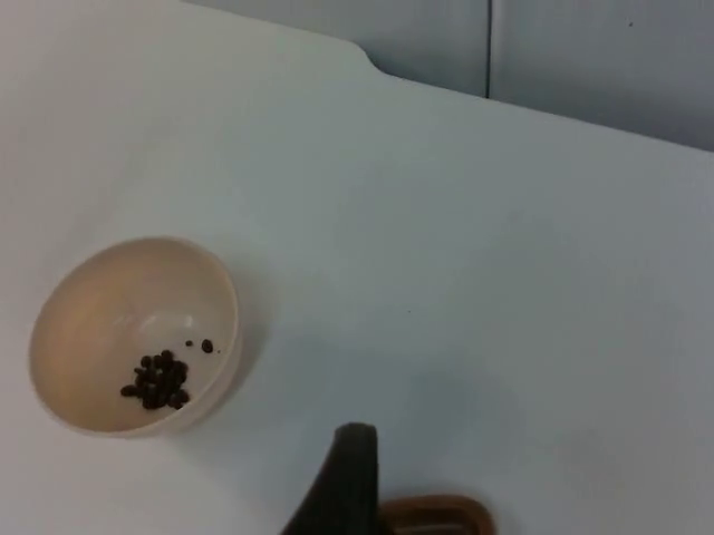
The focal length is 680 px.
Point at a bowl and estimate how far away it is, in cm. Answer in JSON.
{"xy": [150, 295], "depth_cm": 52.5}
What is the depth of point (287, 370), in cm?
50.4
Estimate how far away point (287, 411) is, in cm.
48.8
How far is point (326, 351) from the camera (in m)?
0.507
